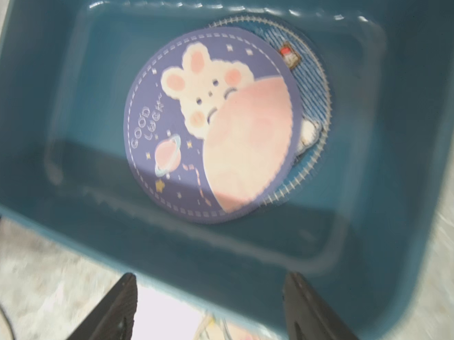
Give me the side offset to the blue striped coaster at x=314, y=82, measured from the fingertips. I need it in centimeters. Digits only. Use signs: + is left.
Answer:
-9.2
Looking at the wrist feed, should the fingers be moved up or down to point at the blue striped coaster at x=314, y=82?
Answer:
up
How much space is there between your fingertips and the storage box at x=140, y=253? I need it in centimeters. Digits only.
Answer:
11.7
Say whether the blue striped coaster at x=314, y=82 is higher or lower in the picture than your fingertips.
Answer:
higher
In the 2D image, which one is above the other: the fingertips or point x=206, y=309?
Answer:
the fingertips
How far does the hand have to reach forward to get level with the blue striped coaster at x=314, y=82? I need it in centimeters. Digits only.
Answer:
14.8
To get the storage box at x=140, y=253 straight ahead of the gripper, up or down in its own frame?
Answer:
down
